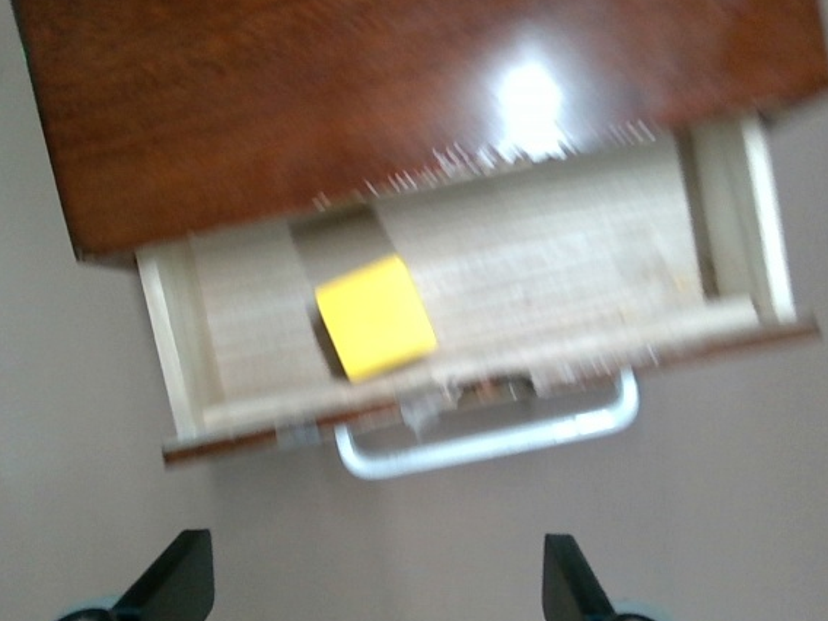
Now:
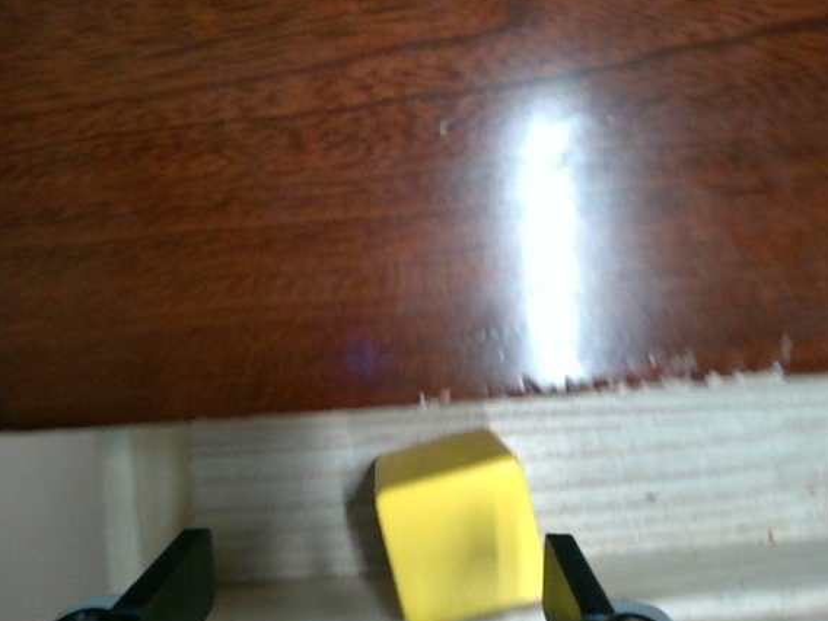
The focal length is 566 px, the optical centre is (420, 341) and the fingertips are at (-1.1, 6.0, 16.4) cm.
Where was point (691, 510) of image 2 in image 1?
[559, 308]
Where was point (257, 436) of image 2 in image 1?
[246, 290]
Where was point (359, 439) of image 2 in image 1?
[313, 279]
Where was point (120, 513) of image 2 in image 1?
[162, 330]
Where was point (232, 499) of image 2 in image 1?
[237, 338]
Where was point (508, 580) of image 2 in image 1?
[409, 336]
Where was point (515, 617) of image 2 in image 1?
[421, 366]
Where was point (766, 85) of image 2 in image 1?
out of view
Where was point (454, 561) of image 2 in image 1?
[370, 327]
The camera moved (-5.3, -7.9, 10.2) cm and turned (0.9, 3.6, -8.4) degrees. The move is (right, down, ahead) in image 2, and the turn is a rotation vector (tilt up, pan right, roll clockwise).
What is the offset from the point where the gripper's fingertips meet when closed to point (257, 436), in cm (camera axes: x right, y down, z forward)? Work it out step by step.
Same point in image 1: (246, 290)
Lens distortion: small
With the camera's turn undone = (246, 290) rotated by (-0.9, -3.6, 8.4) degrees = (216, 270)
Shift in y = 270 − 436 = -166 px
Pixels from centre = 270 − 341 = -71 px
Depth = (focal length × move down − pixels from centre × move ahead) / shift = (566 × (-7.9) − (-71) × 10.2) / (-166) = (-4471.4 − (-724.2)) / (-166) = -3747.2 / (-166) = 22.6 cm
Right of the camera = (x − centre x) × depth / focal length = (257 − 420) × 22.6 / 566 = -6.5 cm
Down from the camera = (y − centre y) × depth / focal length = (436 − 341) × 22.6 / 566 = 3.8 cm
Offset = (right, down, depth) − fingertips = (-6.5, 3.8, 22.6) − (-1.1, 6.0, 16.4) = (-5.4, -2.2, 6.2) cm
Between the fingers? no
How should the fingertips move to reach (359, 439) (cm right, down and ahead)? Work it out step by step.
Same point in image 1: (313, 279)
Lens distortion: small
With the camera's turn undone = (313, 279) rotated by (-0.9, -3.6, 8.4) degrees = (286, 269)
Shift in y = 269 − 439 = -170 px
Pixels from centre = 269 − 341 = -72 px
Depth = (focal length × move down − pixels from centre × move ahead) / shift = (566 × (-7.9) − (-72) × 10.2) / (-170) = (-4471.4 − (-734.4)) / (-170) = -3737 / (-170) = 22.0 cm
Right of the camera = (x − centre x) × depth / focal length = (359 − 420) × 22.0 / 566 = -2.4 cm
Down from the camera = (y − centre y) × depth / focal length = (439 − 341) × 22.0 / 566 = 3.8 cm
Offset = (right, down, depth) − fingertips = (-2.4, 3.8, 22.0) − (-1.1, 6.0, 16.4) = (-1.3, -2.2, 5.6) cm
Between the fingers? no
